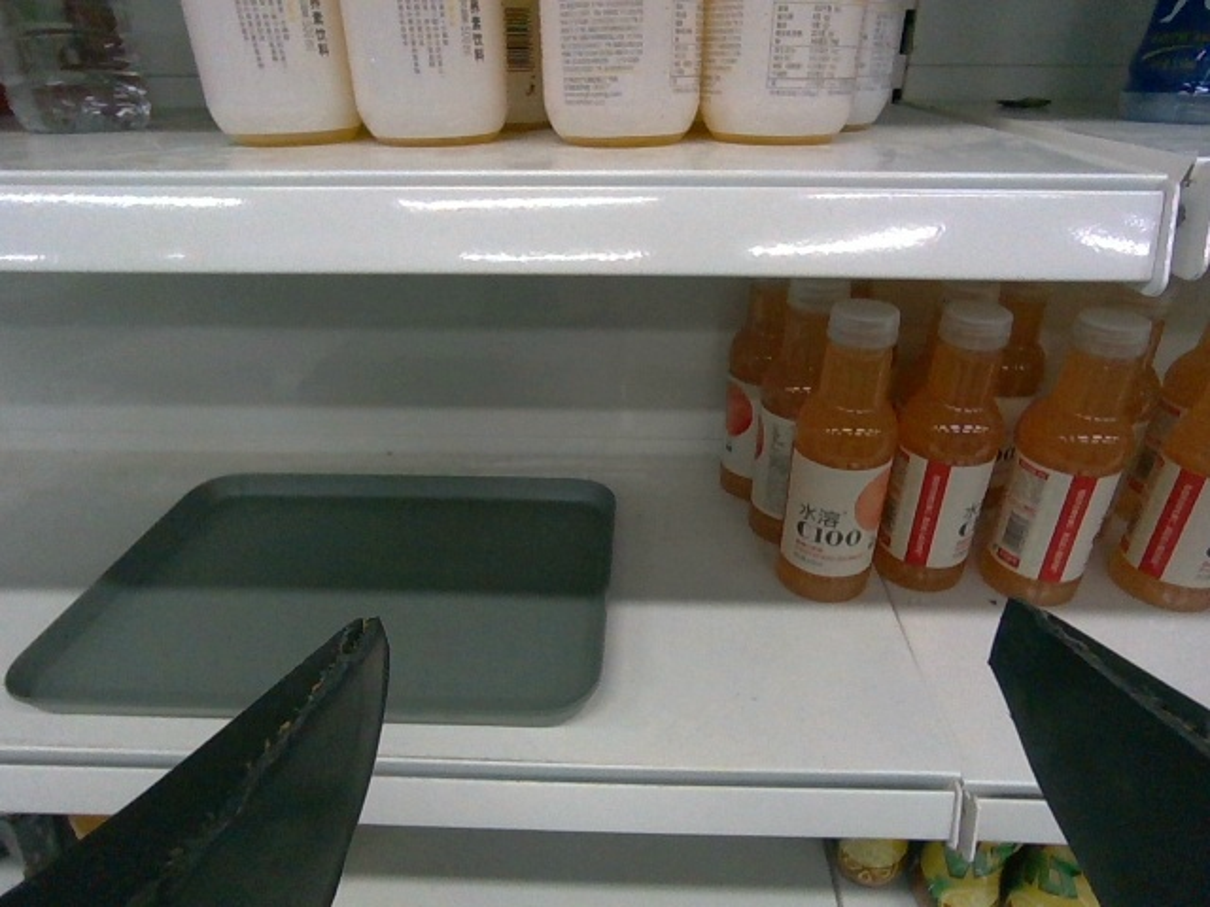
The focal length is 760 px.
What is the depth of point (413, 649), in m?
0.460
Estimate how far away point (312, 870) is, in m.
0.081
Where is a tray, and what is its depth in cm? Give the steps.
Location: (420, 605)
Endpoints: (90, 589), (604, 603)
Span in pixels = sqrt((604 - 90)^2 + (603 - 589)^2) = 514 px
True span ≈ 34.5 cm
Distance from the camera = focal length * true span / span in pixels = 760 * 34.5 / 514 = 51.0 cm
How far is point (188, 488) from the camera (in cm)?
64.6
